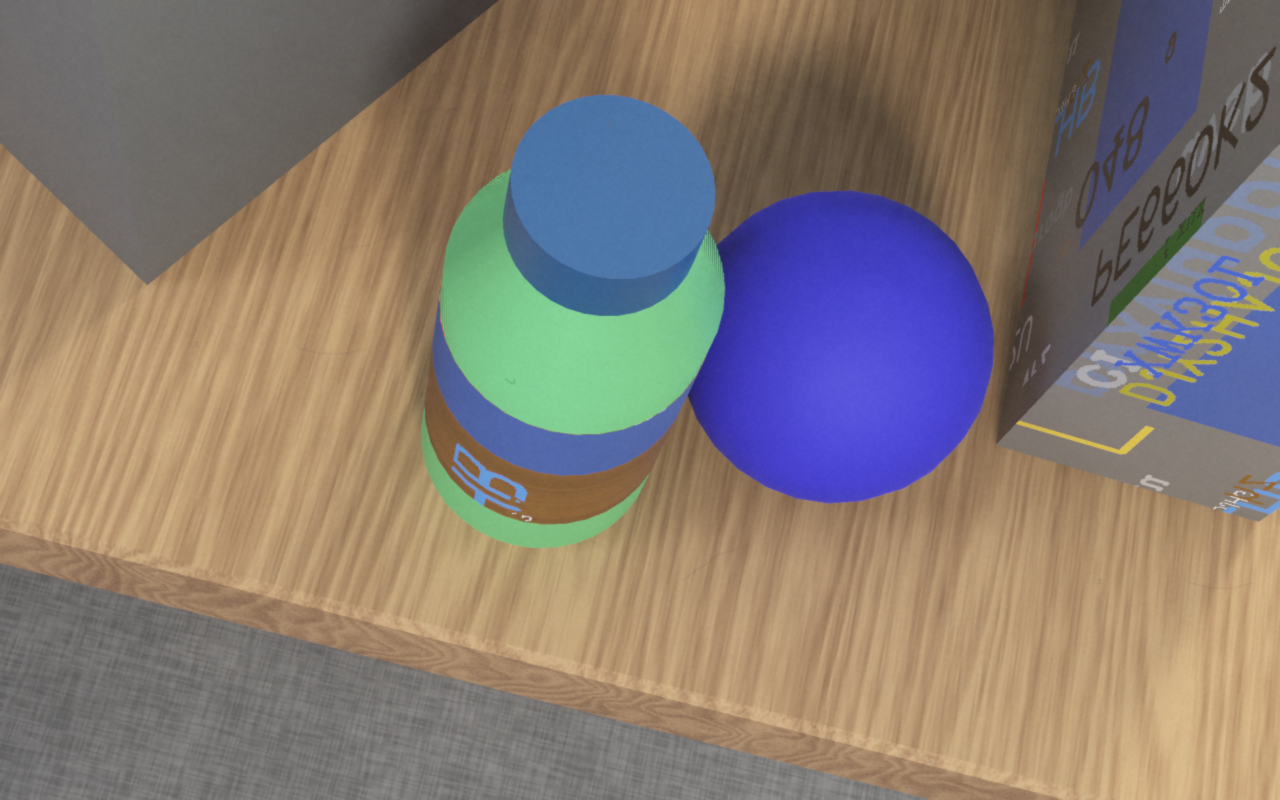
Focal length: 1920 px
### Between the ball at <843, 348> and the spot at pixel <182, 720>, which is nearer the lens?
The ball at <843, 348>

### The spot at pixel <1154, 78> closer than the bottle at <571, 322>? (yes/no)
No

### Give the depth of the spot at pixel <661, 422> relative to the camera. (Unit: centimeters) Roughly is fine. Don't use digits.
Thirty-two centimetres

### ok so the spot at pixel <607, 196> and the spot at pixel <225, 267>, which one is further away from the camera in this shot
The spot at pixel <225, 267>

